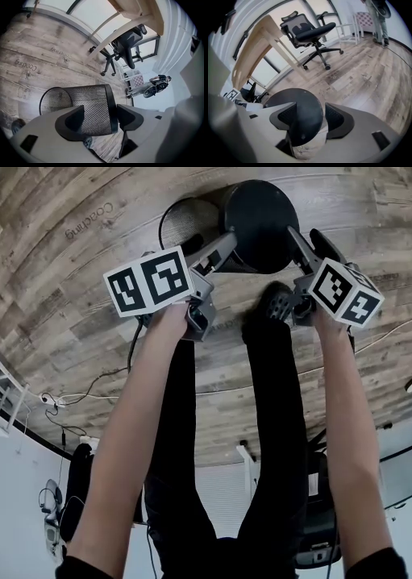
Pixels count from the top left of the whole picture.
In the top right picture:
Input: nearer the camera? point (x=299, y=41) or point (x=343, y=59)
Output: Point (x=299, y=41)
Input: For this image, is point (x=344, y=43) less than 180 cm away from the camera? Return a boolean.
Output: True
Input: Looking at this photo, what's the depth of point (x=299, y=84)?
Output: 62.1 cm
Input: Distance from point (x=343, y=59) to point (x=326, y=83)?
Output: 42.4 cm
